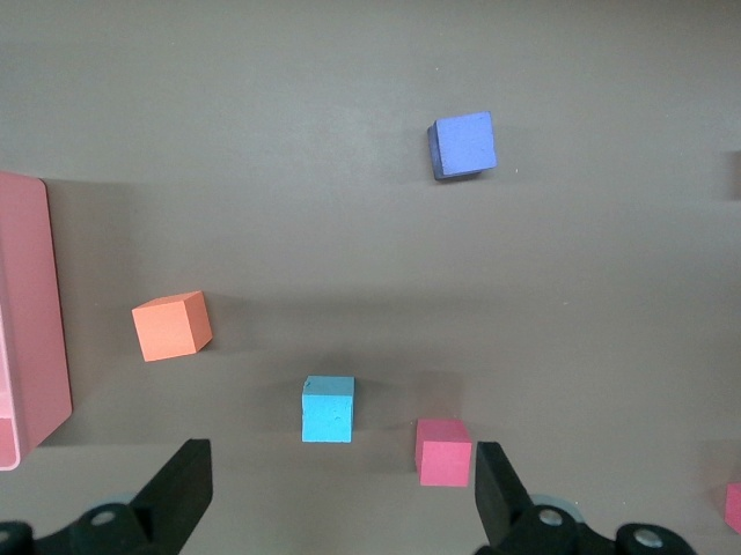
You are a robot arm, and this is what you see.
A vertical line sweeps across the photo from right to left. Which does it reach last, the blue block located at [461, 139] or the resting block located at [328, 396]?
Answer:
the resting block
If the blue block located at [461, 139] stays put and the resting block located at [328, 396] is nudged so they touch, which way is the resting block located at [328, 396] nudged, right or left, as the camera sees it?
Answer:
right
